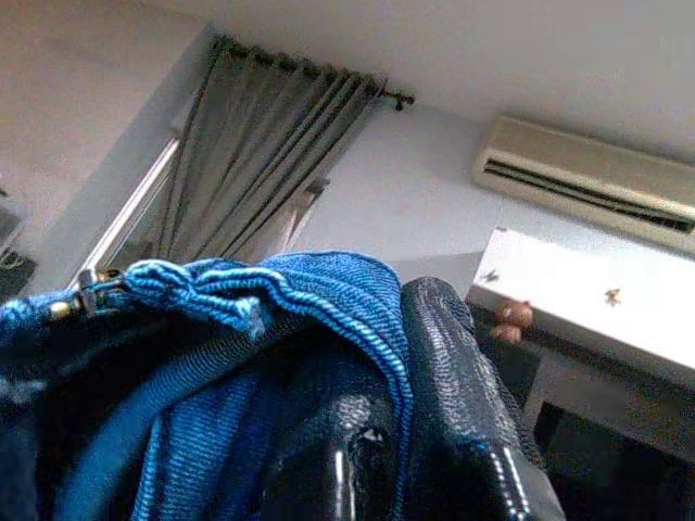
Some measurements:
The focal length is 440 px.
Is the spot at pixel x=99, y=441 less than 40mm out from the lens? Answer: No.
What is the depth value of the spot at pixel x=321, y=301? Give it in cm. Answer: ~7.0cm.
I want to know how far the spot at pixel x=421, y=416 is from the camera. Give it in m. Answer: ~0.061m.
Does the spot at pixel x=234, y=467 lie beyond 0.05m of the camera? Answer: Yes.
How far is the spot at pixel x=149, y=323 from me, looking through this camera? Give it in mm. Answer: ~79mm.
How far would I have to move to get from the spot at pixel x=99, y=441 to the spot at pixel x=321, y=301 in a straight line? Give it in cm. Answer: ~5.4cm.
